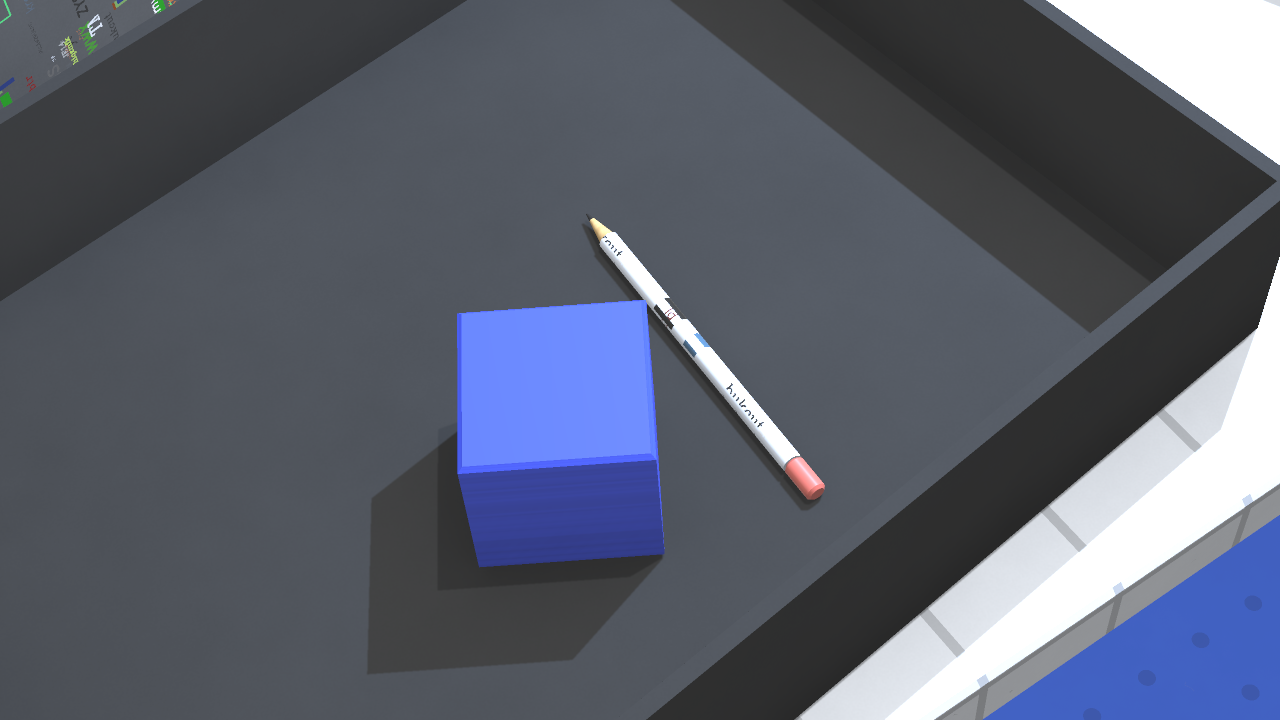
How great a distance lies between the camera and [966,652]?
2.133 feet

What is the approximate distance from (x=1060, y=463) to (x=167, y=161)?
12.71 inches

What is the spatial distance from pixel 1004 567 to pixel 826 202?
151 mm

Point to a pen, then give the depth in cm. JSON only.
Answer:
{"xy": [709, 363], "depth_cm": 70.3}

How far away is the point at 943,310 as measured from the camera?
2.357ft

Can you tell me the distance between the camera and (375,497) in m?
0.69

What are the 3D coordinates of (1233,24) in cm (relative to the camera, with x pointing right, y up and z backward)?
(21.5, 12.2, -78.8)

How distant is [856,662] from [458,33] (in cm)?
29.3

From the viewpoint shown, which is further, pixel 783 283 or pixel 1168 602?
pixel 1168 602

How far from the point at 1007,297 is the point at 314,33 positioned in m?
0.26

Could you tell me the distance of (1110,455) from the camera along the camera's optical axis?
0.69 meters

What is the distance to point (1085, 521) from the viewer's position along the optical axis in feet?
2.21

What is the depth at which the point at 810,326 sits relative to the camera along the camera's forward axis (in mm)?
718

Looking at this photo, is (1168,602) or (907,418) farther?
(1168,602)

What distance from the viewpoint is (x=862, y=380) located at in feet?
2.31

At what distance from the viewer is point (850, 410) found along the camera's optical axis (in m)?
0.70

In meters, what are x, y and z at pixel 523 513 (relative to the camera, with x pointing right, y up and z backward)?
(-0.035, -0.046, -0.646)

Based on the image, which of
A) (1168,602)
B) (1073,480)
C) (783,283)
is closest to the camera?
(1073,480)
